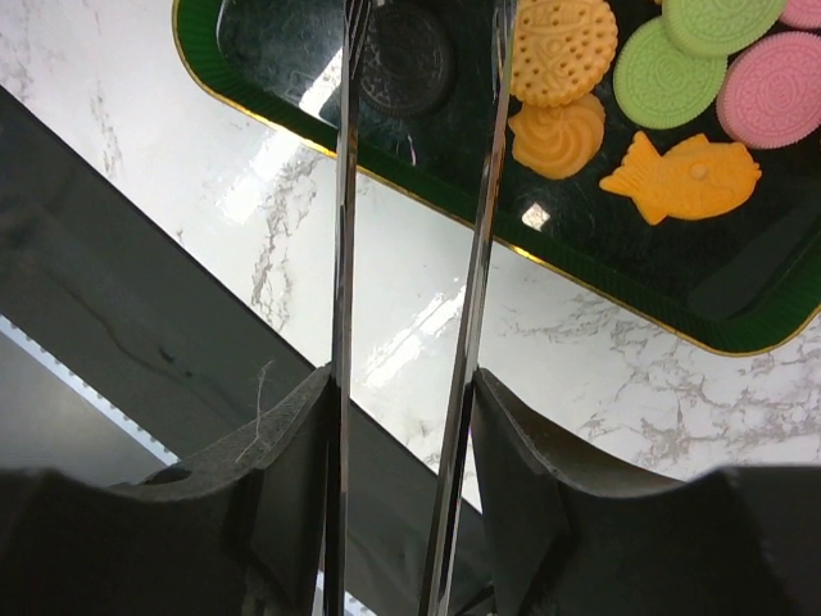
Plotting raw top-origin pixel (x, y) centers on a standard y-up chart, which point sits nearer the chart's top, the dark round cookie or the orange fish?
The orange fish
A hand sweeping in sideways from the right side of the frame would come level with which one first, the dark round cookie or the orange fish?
The orange fish
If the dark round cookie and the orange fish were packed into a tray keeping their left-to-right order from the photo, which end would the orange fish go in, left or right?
Right
